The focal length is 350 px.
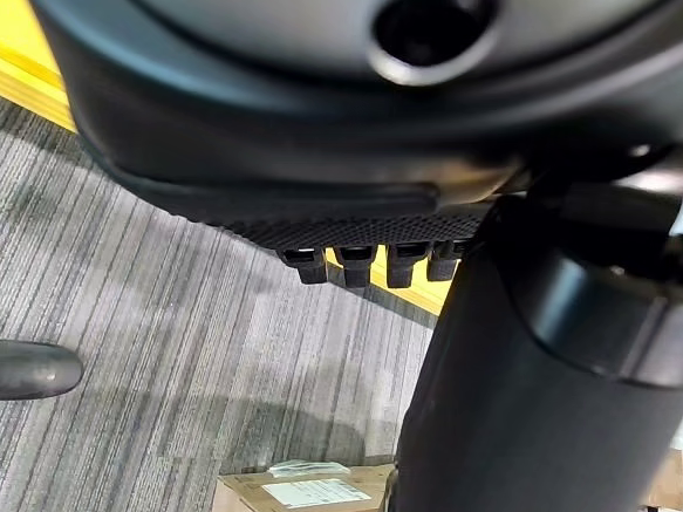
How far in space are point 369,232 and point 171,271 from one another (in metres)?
0.49

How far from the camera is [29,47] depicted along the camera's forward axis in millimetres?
305

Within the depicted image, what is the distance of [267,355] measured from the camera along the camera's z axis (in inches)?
22.70

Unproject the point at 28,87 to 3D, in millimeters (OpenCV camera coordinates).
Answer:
(-253, -136, 302)

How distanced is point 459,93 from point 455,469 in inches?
2.62

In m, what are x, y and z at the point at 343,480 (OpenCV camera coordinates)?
(0.002, 0.329, 0.495)

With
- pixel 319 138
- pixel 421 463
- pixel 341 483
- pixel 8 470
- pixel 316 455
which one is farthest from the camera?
pixel 316 455

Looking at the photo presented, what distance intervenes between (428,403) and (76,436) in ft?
1.72

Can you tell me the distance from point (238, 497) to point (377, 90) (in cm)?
53.0

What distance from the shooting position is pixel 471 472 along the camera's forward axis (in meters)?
0.06

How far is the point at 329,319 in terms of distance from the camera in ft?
2.16

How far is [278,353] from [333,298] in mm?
146

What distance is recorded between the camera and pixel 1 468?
38.5cm

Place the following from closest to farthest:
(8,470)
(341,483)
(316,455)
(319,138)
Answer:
1. (319,138)
2. (8,470)
3. (341,483)
4. (316,455)

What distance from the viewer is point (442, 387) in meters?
0.07

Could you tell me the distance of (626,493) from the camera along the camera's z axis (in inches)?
2.34

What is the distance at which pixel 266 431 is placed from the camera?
1.832ft

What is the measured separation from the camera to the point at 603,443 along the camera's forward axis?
0.06m

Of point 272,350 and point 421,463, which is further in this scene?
point 272,350

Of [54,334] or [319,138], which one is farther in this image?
[54,334]

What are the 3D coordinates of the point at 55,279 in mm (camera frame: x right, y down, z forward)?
(-344, 29, 440)

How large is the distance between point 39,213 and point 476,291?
54.2cm

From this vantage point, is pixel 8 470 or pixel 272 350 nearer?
pixel 8 470
